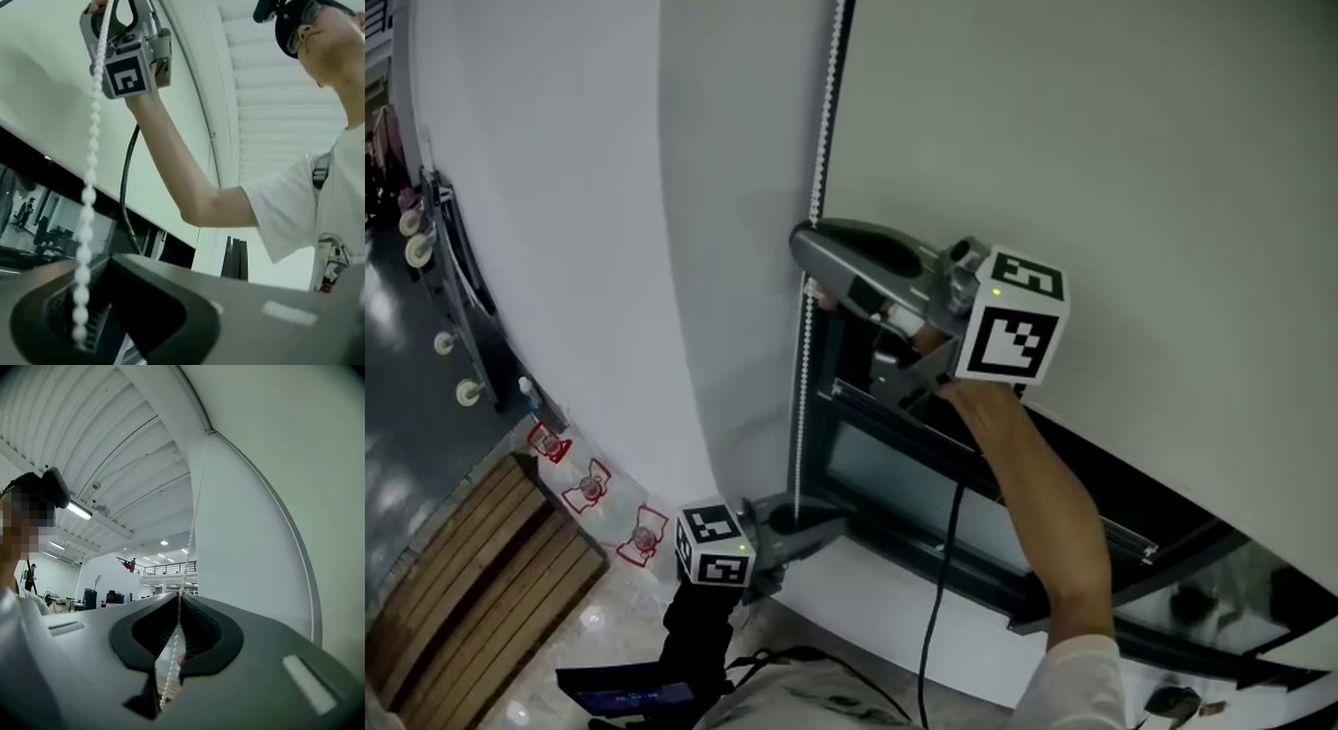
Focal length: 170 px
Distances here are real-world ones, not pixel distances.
The spot at (x=29, y=128) is how far from the spot at (x=1, y=214)? A rough figure will do.
16 cm
ok so the spot at (x=1, y=214) and the spot at (x=256, y=239), which one is further away from the camera in this shot
The spot at (x=256, y=239)
How far is the spot at (x=29, y=128) from me, looking through this camera? A rough figure will do.
18 cm
Can you see whether the spot at (x=158, y=250) or the spot at (x=221, y=257) is farther from the camera?
The spot at (x=221, y=257)
Is the camera more than 40 cm away from the spot at (x=165, y=31)?
No
What distance separates the spot at (x=158, y=128) from the camera? A rough figure will do.
28 cm
